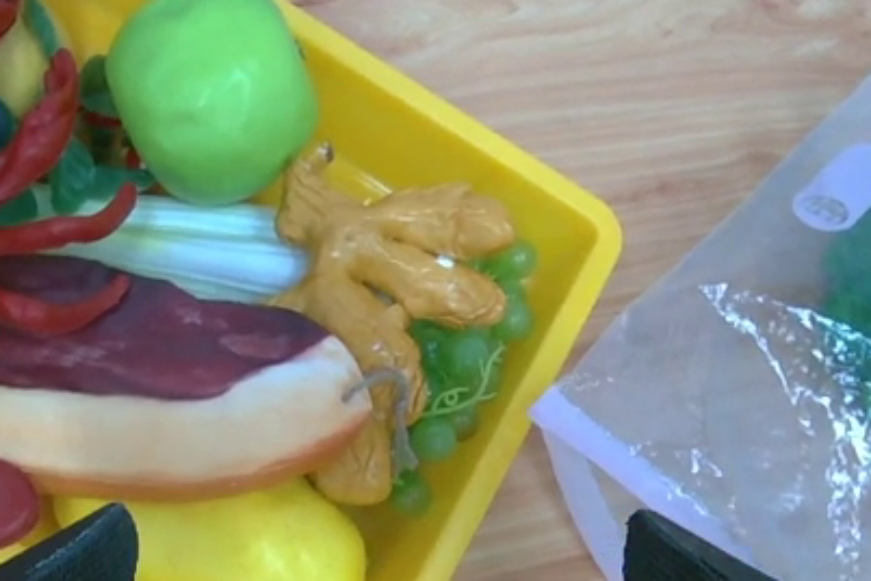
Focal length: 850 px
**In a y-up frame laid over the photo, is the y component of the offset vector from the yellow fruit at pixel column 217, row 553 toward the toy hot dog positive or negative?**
positive

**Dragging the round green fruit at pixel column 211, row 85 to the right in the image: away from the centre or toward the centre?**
toward the centre

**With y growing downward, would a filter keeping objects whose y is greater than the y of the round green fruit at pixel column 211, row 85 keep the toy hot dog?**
yes

